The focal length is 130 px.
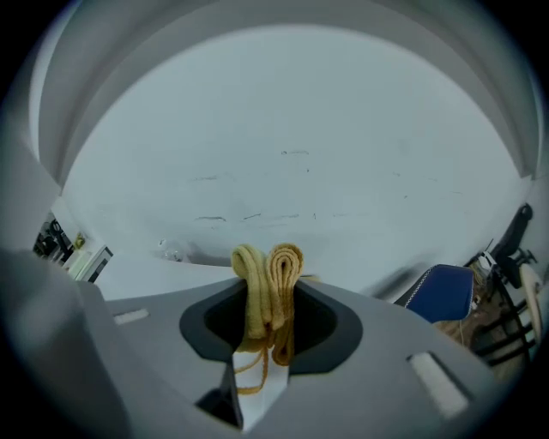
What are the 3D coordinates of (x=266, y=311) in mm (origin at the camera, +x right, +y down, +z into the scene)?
(-6, 68, 79)

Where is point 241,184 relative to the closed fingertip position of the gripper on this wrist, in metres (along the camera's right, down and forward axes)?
(-0.055, -0.110, 0.128)

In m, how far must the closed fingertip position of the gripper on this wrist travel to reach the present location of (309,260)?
0.27

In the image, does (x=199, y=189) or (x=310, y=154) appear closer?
(x=310, y=154)

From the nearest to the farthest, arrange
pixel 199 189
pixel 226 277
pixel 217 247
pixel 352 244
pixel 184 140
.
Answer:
pixel 226 277 → pixel 184 140 → pixel 199 189 → pixel 352 244 → pixel 217 247

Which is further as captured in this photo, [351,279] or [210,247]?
[351,279]

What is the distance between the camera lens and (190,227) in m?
0.31

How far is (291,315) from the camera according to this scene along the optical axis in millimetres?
85

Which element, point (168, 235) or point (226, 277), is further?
point (168, 235)

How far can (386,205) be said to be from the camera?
0.772 feet

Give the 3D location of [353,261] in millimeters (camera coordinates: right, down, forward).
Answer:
(240, 139, 346)

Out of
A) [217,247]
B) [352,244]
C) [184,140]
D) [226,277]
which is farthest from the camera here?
[217,247]

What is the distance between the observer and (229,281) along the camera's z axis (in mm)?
90

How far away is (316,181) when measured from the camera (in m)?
0.22

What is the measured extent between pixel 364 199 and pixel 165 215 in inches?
19.06

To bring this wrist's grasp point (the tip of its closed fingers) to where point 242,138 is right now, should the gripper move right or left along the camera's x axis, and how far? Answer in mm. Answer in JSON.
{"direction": "left", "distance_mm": 45}

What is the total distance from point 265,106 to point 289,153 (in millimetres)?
81

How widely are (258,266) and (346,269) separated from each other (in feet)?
1.31

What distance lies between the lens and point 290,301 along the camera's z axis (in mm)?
89

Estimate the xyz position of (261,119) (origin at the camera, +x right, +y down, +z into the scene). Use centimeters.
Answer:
(-2.0, -14.6, 17.1)

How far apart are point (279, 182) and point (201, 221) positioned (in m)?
0.21

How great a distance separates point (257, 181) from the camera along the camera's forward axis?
229mm

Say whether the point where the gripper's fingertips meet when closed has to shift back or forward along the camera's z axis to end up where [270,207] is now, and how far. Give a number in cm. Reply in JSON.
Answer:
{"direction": "forward", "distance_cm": 15.2}

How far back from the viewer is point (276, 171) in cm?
21.6

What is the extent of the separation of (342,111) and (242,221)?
0.28m

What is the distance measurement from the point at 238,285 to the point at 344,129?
24.5 centimetres

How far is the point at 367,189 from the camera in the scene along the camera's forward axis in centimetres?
22.0
